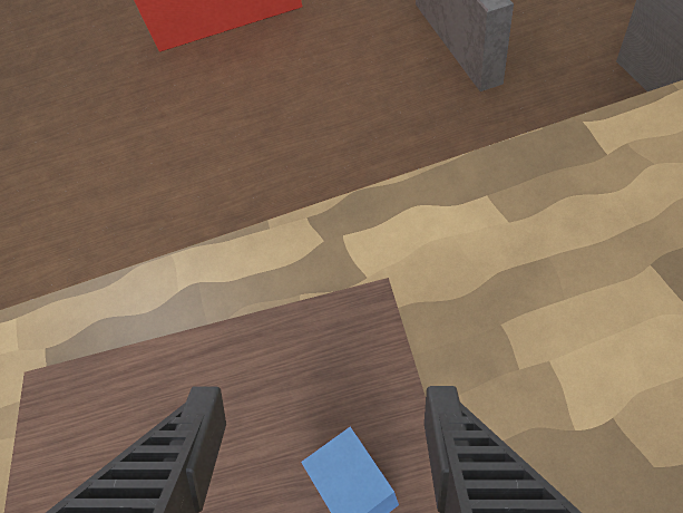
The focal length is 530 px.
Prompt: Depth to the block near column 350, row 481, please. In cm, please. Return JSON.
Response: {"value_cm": 26.2}

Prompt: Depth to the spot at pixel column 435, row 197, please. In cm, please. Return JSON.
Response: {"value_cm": 40.4}

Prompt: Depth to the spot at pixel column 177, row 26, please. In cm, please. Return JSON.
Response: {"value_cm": 180.2}

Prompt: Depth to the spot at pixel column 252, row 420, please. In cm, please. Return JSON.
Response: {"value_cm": 32.6}

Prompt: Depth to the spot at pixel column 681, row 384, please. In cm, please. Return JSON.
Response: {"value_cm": 30.3}

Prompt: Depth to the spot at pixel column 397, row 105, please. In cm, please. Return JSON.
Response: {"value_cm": 153.5}

